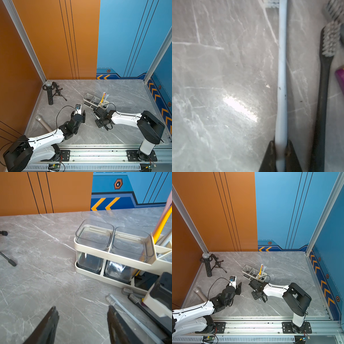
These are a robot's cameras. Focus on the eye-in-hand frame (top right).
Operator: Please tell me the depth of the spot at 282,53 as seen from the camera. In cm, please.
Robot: Roughly 8.5 cm.
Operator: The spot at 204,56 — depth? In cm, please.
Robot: Roughly 10.5 cm.
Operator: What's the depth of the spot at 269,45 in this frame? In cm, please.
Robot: Roughly 8.9 cm.
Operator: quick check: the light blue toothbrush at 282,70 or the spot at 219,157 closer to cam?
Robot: The light blue toothbrush at 282,70.
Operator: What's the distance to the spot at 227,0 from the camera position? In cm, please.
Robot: Roughly 9.4 cm.
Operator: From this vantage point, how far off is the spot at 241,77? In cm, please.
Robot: Roughly 9.9 cm.
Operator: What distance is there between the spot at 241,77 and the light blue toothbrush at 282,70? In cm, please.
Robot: Roughly 3.4 cm.
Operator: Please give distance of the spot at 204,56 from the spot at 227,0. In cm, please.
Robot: Roughly 4.5 cm.
